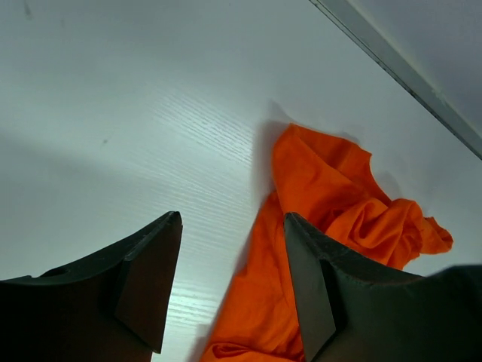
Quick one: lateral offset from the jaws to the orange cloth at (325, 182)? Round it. 0.09 metres right.
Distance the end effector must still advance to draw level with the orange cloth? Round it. 0.10 metres.
